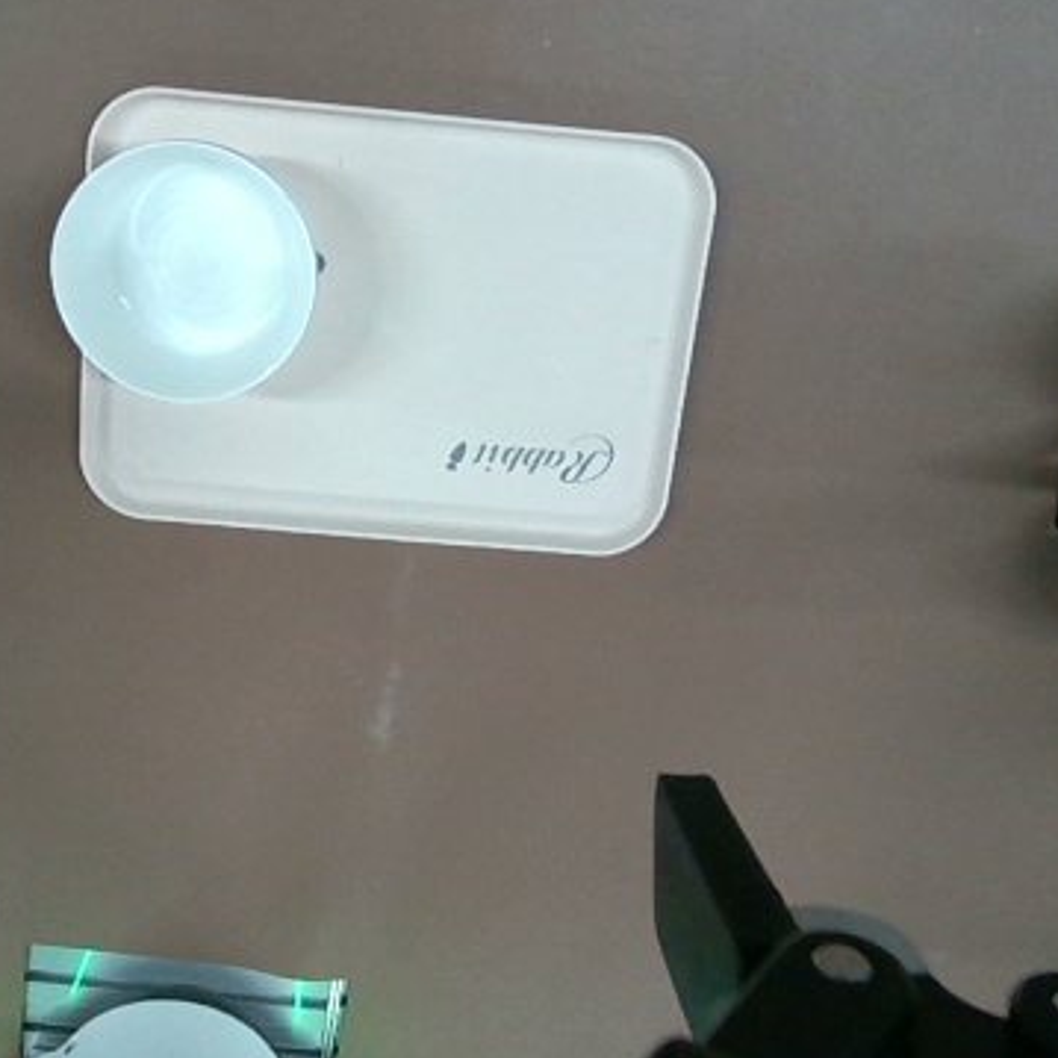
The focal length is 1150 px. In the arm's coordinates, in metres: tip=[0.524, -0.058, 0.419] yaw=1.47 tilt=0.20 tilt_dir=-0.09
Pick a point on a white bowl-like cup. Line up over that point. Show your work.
White bowl-like cup: at (181, 240)
Going straight down, the gripper lands at: (371, 257)
Error right in the image ≈ -0.091 m
Error up in the image ≈ 0.013 m
Image right, in the arm's axes = (cos(yaw), sin(yaw)) = (cos(1.47), sin(1.47)) = (0.101, 0.995)
Image up, in the arm's axes = (-sin(yaw), cos(yaw)) = (-0.995, 0.101)
Move = error right * image right + error up * image up = -0.091 * (0.101, 0.995) + 0.013 * (-0.995, 0.101) = (-0.022, -0.089) m
Target = tip + move = (0.524, -0.058) + (-0.022, -0.089) = (0.502, -0.147) m
Distance to move = sqrt((-0.022)^2 + (-0.089)^2) = 0.092 m
Already lined up (within 0.02 m)? 0.092 >= 0.02, so no
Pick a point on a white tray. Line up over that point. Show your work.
White tray: at (481, 387)
Going straight down, the gripper lands at: (371, 257)
Error right in the image ≈ 0.055 m
Error up in the image ≈ -0.069 m
Image right, in the arm's axes = (cos(yaw), sin(yaw)) = (cos(1.47), sin(1.47)) = (0.101, 0.995)
Image up, in the arm's axes = (-sin(yaw), cos(yaw)) = (-0.995, 0.101)
Move = error right * image right + error up * image up = 0.055 * (0.101, 0.995) + (-0.069) * (-0.995, 0.101) = (0.074, 0.048) m
Target = tip + move = (0.524, -0.058) + (0.074, 0.048) = (0.598, -0.010) m
Distance to move = sqrt(0.074^2 + 0.048^2) = 0.088 m
Already lined up (within 0.02 m)? 0.088 >= 0.02, so no
